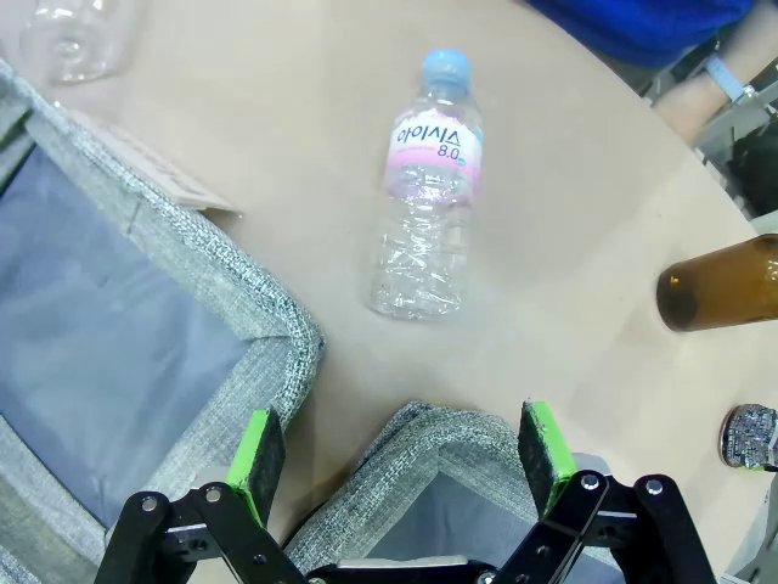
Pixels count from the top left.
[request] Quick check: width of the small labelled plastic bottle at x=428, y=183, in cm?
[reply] Roughly 5.2 cm.
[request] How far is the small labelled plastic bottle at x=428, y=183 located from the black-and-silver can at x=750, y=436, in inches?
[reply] Roughly 13.2 in.
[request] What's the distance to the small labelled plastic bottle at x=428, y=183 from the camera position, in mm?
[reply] Around 228 mm.
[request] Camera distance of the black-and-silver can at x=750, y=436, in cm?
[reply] About 26.6 cm from the camera.
